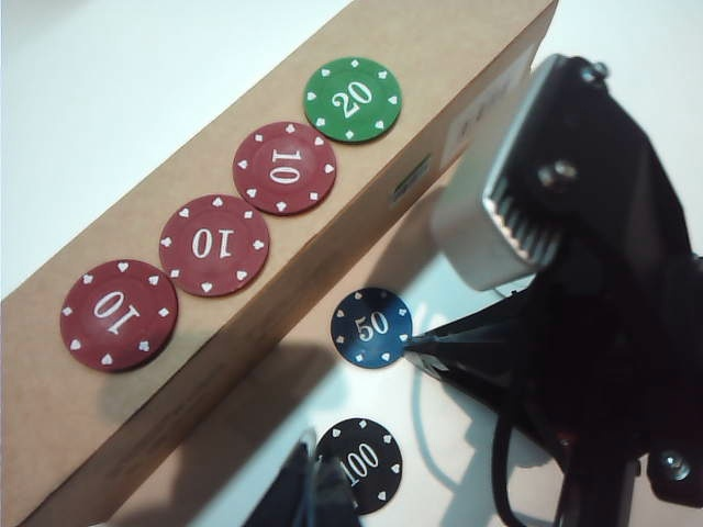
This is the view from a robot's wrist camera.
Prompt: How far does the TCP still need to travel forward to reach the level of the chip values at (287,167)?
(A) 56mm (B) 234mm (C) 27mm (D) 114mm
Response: (D)

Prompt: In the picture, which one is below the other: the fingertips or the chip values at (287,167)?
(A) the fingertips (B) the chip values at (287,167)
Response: (A)

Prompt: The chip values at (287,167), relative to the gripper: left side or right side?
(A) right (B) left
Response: (B)

